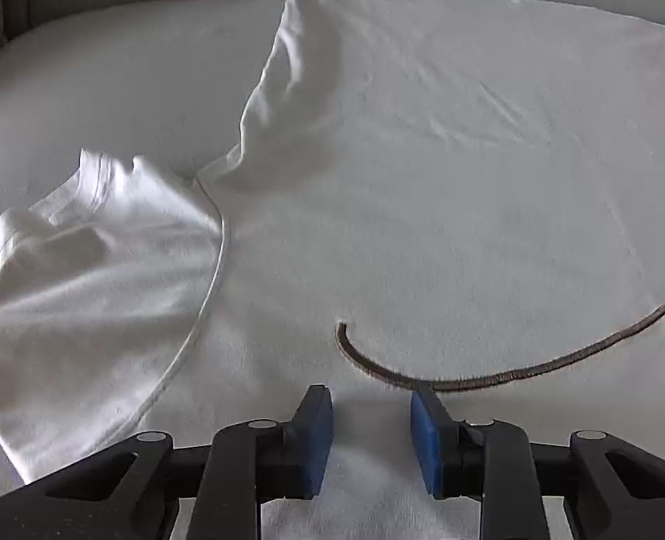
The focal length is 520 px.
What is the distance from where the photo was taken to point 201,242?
0.758ft

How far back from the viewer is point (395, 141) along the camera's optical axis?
286mm

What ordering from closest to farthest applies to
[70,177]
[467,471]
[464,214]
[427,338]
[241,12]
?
[467,471]
[427,338]
[464,214]
[70,177]
[241,12]

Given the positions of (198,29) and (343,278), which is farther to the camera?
(198,29)

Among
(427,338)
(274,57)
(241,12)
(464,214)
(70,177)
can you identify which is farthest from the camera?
(241,12)

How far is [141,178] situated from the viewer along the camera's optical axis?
0.24 m

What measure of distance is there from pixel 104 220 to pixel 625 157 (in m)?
0.30

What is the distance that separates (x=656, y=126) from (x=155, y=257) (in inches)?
13.05

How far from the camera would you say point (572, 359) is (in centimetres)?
18.7

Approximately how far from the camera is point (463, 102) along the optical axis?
31.5 centimetres

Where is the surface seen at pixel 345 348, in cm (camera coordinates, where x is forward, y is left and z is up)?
(19.8, -0.5, -3.0)

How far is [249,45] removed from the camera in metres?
0.40

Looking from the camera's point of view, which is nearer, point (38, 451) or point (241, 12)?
point (38, 451)

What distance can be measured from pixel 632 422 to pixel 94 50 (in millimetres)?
525

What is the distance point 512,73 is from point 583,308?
0.22 m

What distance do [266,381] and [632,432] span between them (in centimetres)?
14.0

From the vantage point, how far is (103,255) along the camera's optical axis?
0.748ft

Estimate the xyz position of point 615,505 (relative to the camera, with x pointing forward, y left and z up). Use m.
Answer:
(0.067, -0.045, -0.038)

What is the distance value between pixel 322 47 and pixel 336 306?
0.26 m

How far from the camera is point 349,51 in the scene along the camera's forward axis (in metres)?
0.38

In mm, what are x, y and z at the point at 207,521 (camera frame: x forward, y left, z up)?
(71, 20, -39)

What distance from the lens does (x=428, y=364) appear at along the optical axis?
0.19m
